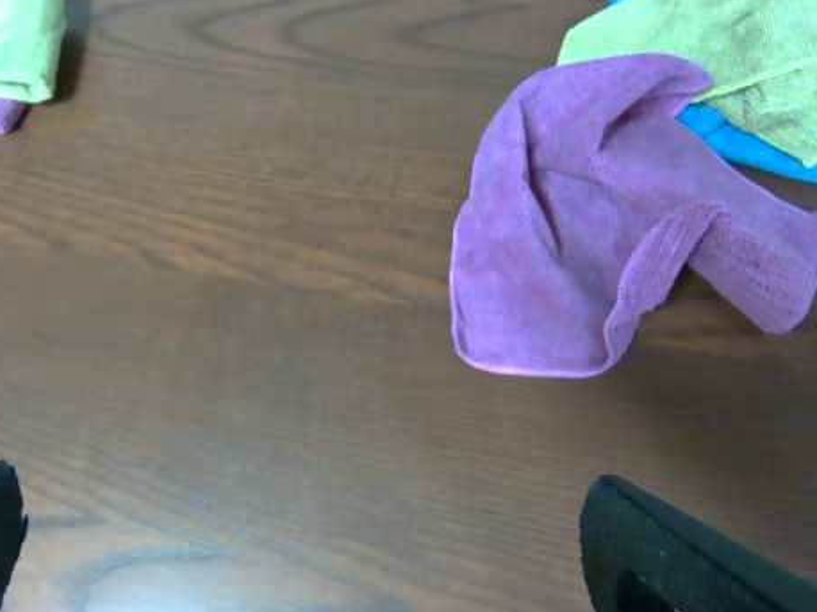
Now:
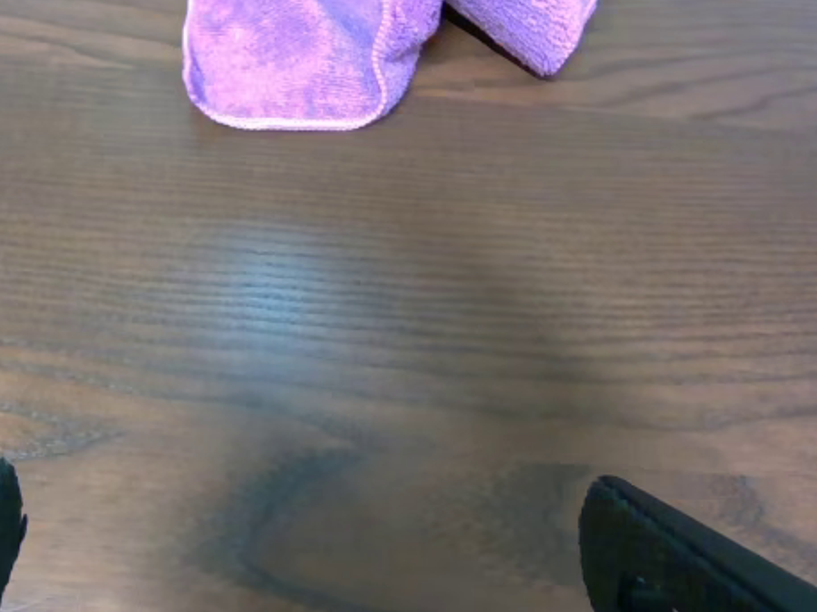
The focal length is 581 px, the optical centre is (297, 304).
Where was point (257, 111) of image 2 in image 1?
[506, 360]
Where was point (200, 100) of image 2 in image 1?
[462, 348]
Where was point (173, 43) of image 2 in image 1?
[442, 280]
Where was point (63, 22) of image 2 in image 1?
[359, 256]
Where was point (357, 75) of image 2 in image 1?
[589, 338]
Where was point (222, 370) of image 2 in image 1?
[474, 577]
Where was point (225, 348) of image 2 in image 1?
[477, 561]
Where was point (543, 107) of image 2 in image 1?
[760, 360]
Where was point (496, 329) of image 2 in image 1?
hidden
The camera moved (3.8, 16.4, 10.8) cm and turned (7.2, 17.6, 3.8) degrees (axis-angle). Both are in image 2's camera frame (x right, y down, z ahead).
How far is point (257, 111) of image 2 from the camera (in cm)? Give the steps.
Same point in image 1: (506, 360)
Lens distortion: small
Corrected for the turn = (506, 360) rotated by (-7.2, -17.6, -3.8) degrees = (326, 422)
Disparity in y = 422 - 111 = 311 px
Pixels from centre = 422 - 304 = 118 px
Depth = (focal length · move down - pixels from centre · move ahead) / disparity = (581 · 16.4 - 118 · 10.8) / 311 = (9528.4 - 1274.4) / 311 = 8254 / 311 = 26.5 cm
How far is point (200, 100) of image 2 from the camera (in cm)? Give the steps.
Same point in image 1: (462, 348)
Lens distortion: small
Corrected for the turn = (462, 348) rotated by (-7.2, -17.6, -3.8) degrees = (285, 415)
Disparity in y = 415 - 100 = 315 px
Pixels from centre = 415 - 304 = 111 px
Depth = (focal length · move down - pixels from centre · move ahead) / disparity = (581 · 16.4 - 111 · 10.8) / 315 = (9528.4 - 1198.8) / 315 = 8329.6 / 315 = 26.4 cm
